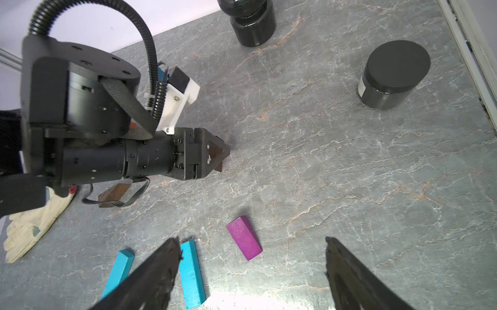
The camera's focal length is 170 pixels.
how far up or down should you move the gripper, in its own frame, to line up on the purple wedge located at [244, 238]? Down: 15.1 centimetres
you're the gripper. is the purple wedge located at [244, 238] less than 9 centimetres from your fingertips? No
